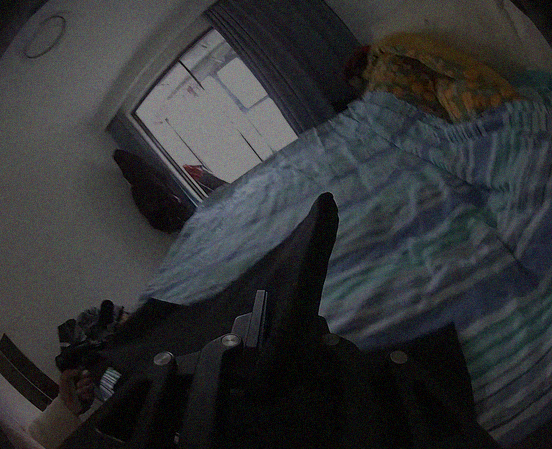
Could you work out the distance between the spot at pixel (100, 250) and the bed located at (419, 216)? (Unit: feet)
8.7ft
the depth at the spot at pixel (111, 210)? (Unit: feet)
7.1ft
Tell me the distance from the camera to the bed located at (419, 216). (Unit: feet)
1.2ft
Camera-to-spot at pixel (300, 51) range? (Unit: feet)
5.9ft
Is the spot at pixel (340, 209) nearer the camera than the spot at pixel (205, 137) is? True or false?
true
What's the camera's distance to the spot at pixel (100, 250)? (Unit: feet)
6.1ft
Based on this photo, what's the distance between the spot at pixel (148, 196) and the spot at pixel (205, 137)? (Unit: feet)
3.7ft
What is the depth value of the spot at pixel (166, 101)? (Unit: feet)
8.2ft
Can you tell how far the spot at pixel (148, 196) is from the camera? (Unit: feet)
8.0ft
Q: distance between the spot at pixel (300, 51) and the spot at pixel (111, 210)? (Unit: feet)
9.0ft
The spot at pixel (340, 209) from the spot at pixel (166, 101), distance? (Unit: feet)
10.1ft
